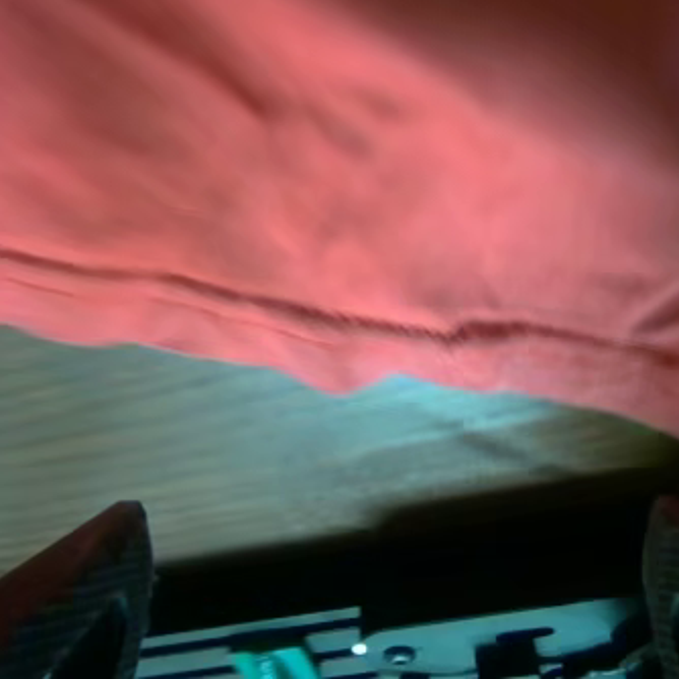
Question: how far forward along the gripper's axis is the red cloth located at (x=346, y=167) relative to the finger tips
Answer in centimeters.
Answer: 3.9 cm

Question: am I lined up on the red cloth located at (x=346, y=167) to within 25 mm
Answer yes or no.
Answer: no

